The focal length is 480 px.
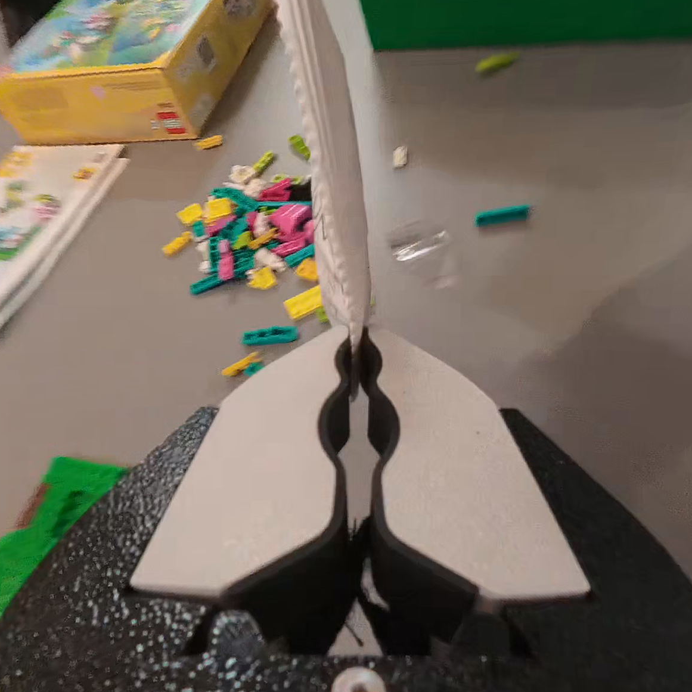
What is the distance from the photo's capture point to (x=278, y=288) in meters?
0.314

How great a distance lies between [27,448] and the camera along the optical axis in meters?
0.285

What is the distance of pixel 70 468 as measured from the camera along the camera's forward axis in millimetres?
263

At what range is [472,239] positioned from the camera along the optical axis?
302mm

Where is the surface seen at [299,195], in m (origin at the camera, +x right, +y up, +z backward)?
(-0.033, 0.108, -0.352)

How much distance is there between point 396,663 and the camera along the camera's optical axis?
0.167ft

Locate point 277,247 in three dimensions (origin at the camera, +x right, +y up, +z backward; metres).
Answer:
(-0.046, 0.066, -0.327)

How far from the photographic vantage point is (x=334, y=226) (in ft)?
0.356

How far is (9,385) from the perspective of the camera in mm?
315

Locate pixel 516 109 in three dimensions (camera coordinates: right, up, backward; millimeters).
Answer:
(128, 176, -364)

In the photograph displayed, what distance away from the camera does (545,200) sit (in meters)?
0.307

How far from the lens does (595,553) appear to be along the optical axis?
6.7cm
